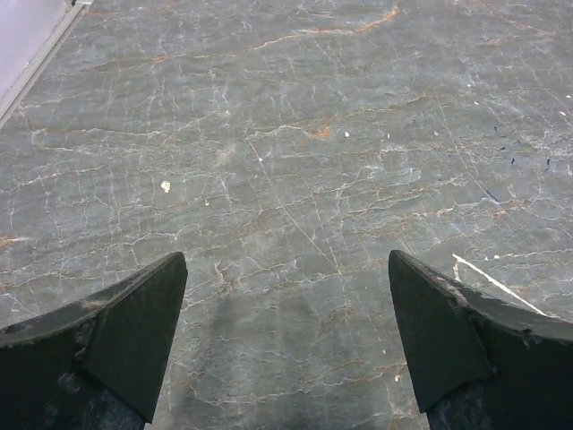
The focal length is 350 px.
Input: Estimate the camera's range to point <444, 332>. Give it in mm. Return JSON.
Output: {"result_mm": 97}
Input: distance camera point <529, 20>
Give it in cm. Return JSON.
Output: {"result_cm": 37.8}
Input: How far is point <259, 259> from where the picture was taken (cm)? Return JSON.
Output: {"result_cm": 21.9}
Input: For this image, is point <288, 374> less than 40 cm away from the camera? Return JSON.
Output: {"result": true}
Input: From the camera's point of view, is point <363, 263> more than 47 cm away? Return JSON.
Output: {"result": false}
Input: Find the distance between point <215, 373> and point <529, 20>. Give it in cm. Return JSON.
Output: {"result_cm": 46.5}
